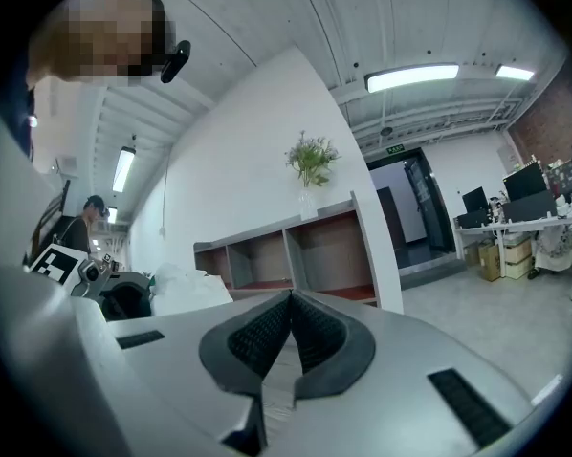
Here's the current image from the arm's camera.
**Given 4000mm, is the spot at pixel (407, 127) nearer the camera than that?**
Yes

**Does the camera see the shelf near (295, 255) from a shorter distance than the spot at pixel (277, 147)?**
Yes

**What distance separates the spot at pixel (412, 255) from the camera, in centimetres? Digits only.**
252.8

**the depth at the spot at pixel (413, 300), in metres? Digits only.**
1.795

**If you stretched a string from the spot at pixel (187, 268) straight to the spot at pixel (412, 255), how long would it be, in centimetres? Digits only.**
388.0

